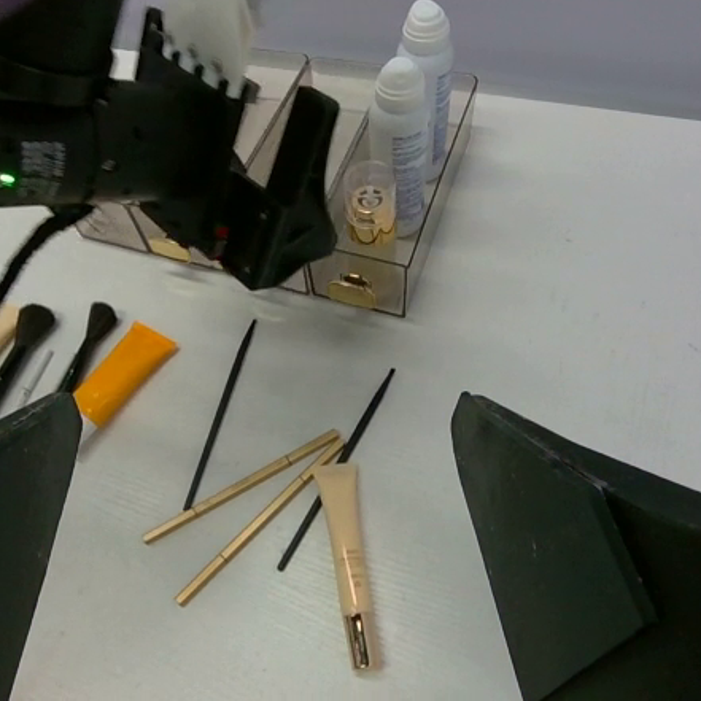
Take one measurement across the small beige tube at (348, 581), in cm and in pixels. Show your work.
Actual span ≈ 12.3 cm
Edge pixels: (334, 464), (359, 670)
Apparent span = √((359 - 334)² + (670 - 464)²) = 208 px
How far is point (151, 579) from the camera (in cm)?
41.4
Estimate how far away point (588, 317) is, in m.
0.463
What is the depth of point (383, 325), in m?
0.489
